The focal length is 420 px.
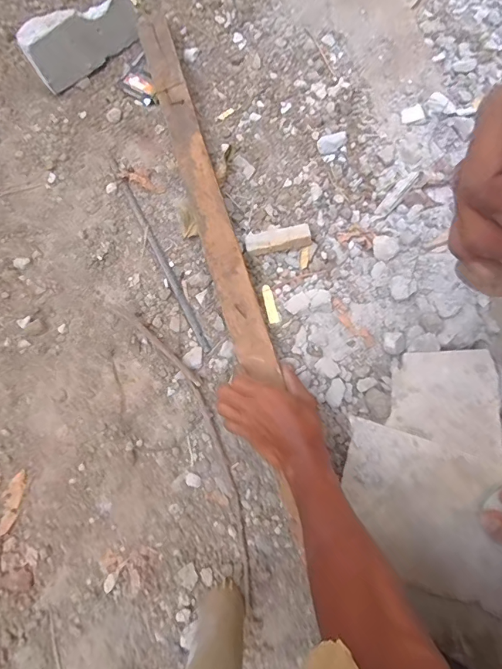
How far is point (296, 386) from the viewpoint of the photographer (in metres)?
0.56

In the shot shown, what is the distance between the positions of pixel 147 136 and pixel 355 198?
37.8 centimetres

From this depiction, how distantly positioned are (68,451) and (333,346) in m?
0.40

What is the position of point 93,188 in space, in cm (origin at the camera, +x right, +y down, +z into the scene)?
(-26.3, -24.4, 70.1)

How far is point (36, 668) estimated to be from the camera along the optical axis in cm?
53.5

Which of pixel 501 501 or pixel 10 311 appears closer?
pixel 501 501

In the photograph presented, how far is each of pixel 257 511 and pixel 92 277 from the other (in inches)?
16.84

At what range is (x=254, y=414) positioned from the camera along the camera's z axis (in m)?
0.53

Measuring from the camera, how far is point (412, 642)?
0.975 ft

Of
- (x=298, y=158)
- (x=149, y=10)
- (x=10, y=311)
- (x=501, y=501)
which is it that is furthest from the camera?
(x=149, y=10)

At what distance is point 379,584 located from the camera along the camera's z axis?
0.35 m

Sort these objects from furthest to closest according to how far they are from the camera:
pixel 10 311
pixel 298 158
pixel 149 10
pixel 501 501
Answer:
pixel 149 10, pixel 298 158, pixel 10 311, pixel 501 501

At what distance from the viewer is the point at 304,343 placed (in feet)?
2.02

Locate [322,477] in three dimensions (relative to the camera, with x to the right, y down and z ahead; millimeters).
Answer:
(78, 155, 458)

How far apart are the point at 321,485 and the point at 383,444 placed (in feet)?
0.50

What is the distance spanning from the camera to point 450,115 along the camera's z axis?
0.70 meters

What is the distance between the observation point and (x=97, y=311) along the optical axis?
2.117 ft

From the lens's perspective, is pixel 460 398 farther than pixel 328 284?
No

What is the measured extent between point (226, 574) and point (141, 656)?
0.14 meters

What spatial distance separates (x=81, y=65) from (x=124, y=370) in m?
0.56

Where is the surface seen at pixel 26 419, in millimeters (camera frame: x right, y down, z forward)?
(-320, 121, 607)

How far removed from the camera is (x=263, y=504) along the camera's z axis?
0.58 metres

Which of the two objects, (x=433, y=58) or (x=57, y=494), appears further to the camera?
(x=433, y=58)
